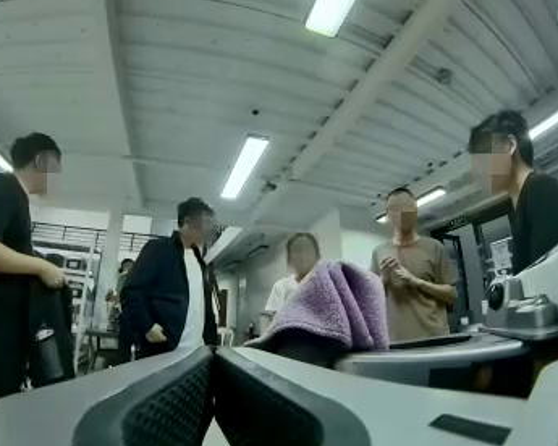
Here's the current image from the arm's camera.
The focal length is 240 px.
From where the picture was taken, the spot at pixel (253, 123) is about 8.8 ft away.
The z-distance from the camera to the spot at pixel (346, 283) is 0.5 ft.
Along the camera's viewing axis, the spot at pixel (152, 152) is 9.4 ft out.
